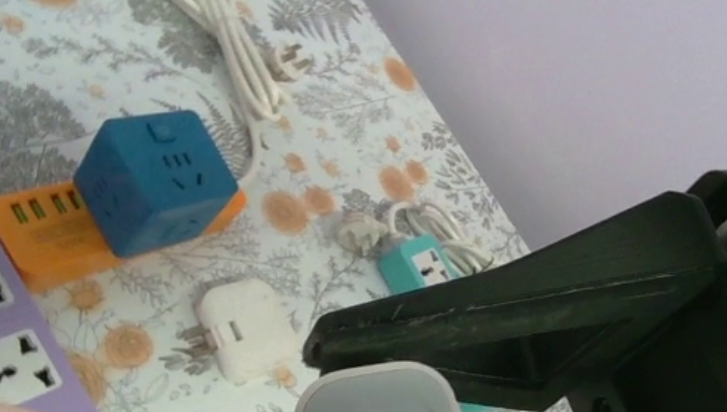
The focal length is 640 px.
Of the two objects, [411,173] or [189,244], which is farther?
[411,173]

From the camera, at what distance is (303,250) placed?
1.718 ft

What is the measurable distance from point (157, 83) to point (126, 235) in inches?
7.48

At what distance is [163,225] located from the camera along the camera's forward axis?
0.374 meters

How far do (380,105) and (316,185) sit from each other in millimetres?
165

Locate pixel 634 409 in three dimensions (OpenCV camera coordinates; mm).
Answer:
(65, 49, 143)

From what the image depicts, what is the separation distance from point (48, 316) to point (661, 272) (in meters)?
0.361

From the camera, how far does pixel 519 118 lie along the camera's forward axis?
0.759 m

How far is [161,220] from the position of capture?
14.39 inches

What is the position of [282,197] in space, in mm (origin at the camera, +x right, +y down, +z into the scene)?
(-64, -6, 542)

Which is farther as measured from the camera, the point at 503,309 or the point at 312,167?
the point at 312,167

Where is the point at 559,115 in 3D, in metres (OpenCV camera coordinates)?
(0.227, -0.104, 0.727)

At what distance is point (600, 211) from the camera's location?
0.721 meters

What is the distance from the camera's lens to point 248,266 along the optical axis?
48.3 cm

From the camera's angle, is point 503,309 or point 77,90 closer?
point 503,309

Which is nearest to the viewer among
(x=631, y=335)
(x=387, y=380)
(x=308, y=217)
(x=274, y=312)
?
(x=387, y=380)

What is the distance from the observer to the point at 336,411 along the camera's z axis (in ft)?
0.331

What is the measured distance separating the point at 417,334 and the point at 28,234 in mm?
324

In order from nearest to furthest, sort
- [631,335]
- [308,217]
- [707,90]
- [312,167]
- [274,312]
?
[631,335]
[274,312]
[308,217]
[312,167]
[707,90]

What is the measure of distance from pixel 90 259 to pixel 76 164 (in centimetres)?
9.0

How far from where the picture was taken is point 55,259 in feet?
1.218

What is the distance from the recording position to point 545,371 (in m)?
0.144

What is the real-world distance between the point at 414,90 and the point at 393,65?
0.122ft
